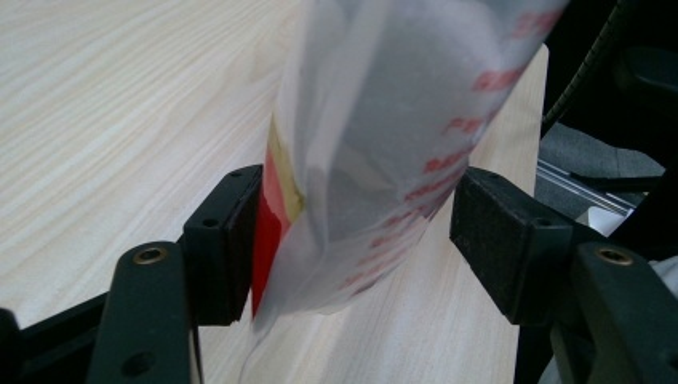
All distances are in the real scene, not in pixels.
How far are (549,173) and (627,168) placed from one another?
0.414 metres

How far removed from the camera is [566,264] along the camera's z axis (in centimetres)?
7.8

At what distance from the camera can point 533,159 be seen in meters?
0.298

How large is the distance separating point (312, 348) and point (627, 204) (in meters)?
1.474

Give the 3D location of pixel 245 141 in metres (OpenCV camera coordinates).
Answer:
(-0.066, -0.036, 0.245)

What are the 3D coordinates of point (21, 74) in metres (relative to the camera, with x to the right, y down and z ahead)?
(-0.219, -0.082, 0.239)

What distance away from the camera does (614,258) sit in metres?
0.071

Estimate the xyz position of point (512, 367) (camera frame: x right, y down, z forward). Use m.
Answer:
(0.096, 0.097, 0.191)

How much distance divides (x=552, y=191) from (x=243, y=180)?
134.2 cm

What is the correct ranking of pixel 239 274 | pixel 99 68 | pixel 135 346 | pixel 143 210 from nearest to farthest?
pixel 135 346 < pixel 239 274 < pixel 143 210 < pixel 99 68

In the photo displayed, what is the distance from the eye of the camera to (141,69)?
26.5cm

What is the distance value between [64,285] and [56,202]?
5.2 cm

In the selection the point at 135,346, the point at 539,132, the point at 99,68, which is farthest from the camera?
the point at 539,132

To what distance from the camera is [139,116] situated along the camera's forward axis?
0.239 meters

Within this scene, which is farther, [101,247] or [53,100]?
[53,100]

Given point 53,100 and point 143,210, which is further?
point 53,100

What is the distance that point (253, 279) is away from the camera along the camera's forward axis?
0.308 ft

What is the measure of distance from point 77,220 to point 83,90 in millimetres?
108

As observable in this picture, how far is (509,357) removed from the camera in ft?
0.635

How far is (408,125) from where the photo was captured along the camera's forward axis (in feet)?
0.198

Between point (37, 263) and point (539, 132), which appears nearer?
point (37, 263)

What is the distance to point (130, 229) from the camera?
0.192 m

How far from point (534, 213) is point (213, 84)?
0.841 feet
